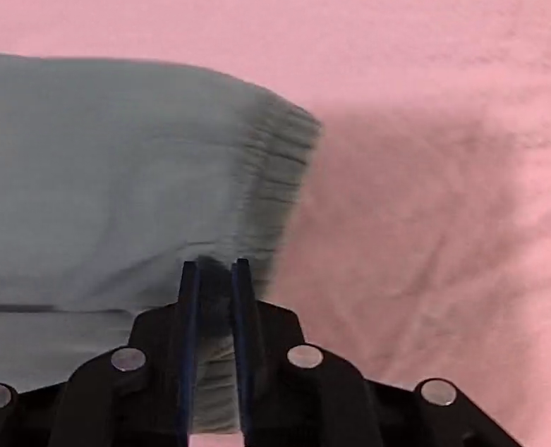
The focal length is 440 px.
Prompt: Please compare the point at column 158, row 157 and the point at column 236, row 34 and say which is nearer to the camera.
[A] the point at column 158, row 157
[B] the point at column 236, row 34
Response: [A] the point at column 158, row 157

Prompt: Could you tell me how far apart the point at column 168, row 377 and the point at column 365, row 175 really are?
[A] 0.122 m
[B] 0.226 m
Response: [A] 0.122 m

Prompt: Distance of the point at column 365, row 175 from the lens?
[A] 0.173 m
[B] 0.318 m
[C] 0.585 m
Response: [A] 0.173 m

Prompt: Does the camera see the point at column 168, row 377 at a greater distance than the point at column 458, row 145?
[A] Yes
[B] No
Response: [B] No

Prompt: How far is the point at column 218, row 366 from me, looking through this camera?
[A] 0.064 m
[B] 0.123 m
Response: [B] 0.123 m

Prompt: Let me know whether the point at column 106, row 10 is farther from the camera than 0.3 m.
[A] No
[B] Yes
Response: [A] No

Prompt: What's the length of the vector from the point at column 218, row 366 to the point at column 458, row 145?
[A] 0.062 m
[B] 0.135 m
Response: [B] 0.135 m

